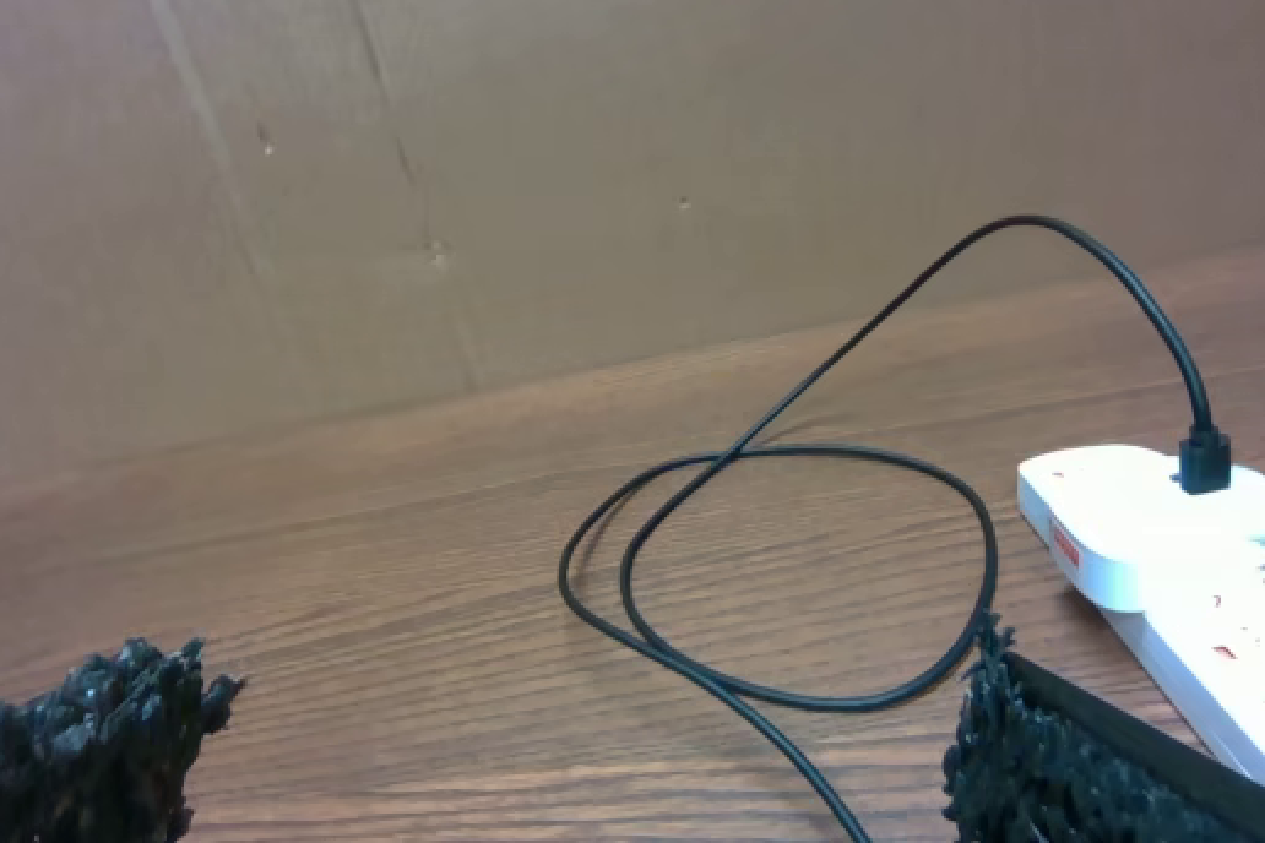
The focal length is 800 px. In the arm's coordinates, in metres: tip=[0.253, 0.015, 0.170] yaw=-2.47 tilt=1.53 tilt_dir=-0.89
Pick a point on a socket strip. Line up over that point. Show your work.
Socket strip: at (1207, 584)
Spot straight below the gripper: below the picture
Offset right in the picture ~ 0.185 m
Offset up in the picture ~ 0.147 m
Picture right, in the arm's axes = (cos(yaw), sin(yaw)) = (cos(-2.47), sin(-2.47)) = (-0.783, -0.622)
Picture up, in the arm's axes = (-sin(yaw), cos(yaw)) = (0.622, -0.783)
Move = offset right * picture right + offset up * picture up = 0.185 * (-0.783, -0.622) + 0.147 * (0.622, -0.783) = (-0.053, -0.230) m
Target = tip + move = (0.253, 0.015) + (-0.053, -0.230) = (0.200, -0.215) m
Length of the move = sqrt((-0.053)**2 + (-0.230)**2) = 0.236 m
Lined up before moving (within 0.02 m)? 0.236 >= 0.02, so no
